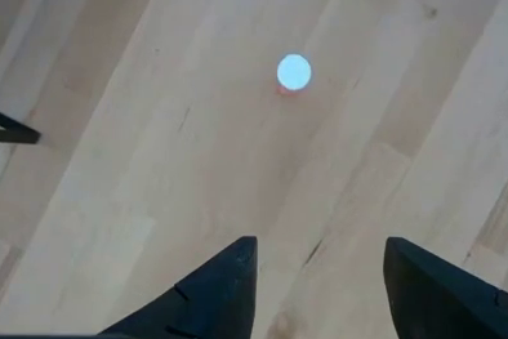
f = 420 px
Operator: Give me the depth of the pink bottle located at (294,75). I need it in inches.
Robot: 13.0
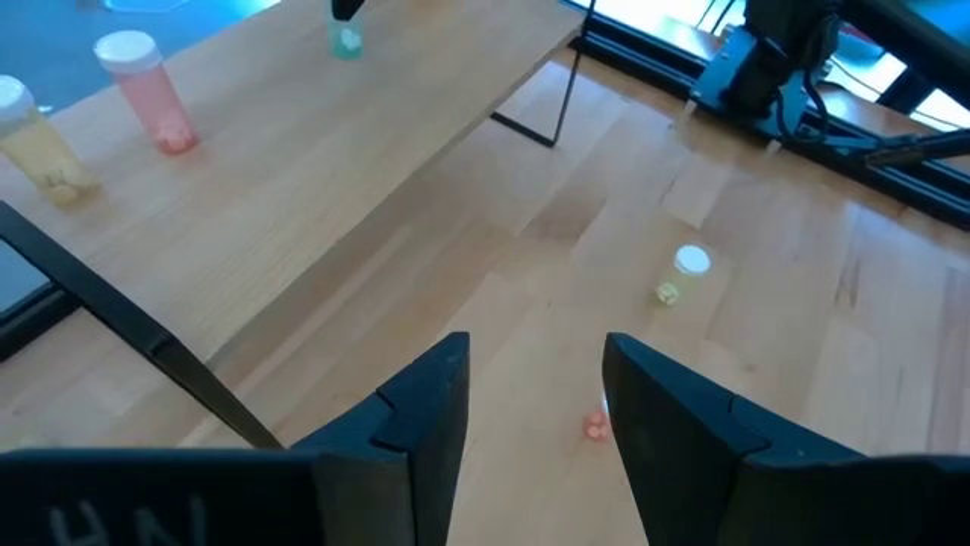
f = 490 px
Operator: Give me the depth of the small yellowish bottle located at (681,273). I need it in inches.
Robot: 15.9
